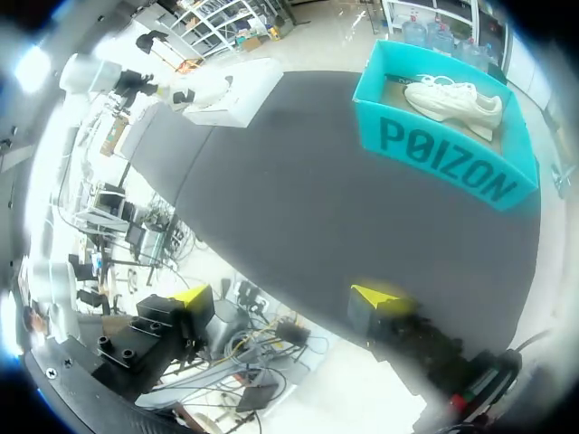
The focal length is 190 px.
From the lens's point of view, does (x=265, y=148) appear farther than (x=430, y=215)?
Yes

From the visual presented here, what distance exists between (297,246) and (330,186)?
0.506 feet

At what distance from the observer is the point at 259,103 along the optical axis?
22.82 inches

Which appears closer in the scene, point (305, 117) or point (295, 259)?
point (295, 259)

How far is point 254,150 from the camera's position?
54.7 cm

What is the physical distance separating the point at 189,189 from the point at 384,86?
746mm

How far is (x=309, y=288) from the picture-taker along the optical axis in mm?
391

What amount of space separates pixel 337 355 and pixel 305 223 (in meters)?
0.933

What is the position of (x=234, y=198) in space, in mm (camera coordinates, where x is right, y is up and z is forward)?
(-141, 61, 537)

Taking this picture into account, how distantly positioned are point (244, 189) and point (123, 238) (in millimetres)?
1969

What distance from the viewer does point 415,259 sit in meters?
0.307

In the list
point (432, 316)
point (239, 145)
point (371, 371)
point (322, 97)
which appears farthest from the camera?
point (371, 371)

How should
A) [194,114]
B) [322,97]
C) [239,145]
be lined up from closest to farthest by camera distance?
1. [322,97]
2. [239,145]
3. [194,114]

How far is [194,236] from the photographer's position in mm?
1696

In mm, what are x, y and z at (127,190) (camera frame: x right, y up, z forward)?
(-3575, 668, 3243)

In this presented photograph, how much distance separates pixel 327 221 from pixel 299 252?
9.0cm

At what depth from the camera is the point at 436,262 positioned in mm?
284

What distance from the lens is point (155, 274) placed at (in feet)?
6.296

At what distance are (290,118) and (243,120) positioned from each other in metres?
0.165

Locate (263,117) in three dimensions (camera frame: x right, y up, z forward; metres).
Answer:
(-0.067, 0.341, 0.570)

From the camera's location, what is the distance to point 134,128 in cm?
166.1

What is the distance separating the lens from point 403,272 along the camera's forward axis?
0.313 metres

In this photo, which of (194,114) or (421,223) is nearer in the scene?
(421,223)
